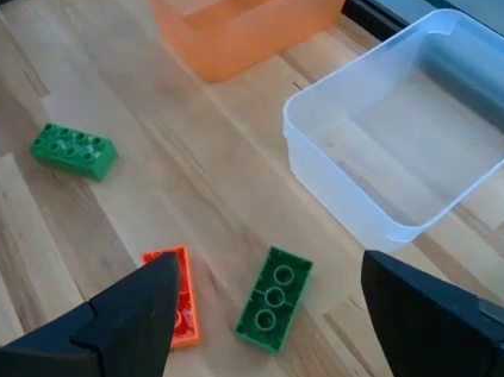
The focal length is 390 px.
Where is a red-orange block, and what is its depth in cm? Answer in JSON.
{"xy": [185, 328], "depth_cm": 25.1}
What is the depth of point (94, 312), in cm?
7.1
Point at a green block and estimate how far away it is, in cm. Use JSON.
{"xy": [267, 319], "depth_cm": 24.8}
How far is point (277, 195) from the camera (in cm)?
31.3
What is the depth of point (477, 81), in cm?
33.1
